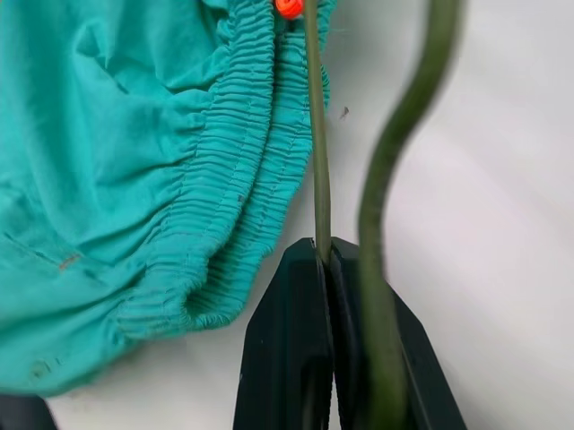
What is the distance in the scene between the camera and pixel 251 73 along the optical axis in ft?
0.338

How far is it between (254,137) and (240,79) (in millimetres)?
17

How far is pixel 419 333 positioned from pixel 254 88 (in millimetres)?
79

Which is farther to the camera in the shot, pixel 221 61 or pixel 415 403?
pixel 221 61

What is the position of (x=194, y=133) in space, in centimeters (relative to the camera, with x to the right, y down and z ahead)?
(-2.8, -2.6, 11.1)

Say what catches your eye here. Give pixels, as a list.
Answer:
- wire hanger (318, 134)

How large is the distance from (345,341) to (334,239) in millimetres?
27

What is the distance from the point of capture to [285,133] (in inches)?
4.30

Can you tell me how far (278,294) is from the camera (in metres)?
0.071

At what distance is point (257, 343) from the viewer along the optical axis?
0.208 feet

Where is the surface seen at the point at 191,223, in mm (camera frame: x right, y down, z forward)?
(-27, 3, 104)

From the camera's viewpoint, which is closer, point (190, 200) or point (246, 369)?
point (246, 369)

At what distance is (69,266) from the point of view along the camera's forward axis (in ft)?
0.382

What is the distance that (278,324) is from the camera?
6.5cm

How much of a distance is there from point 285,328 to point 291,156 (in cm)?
6.0

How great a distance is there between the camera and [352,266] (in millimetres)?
73

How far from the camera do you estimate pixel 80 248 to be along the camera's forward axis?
0.380ft

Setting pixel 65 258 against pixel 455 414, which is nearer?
pixel 455 414
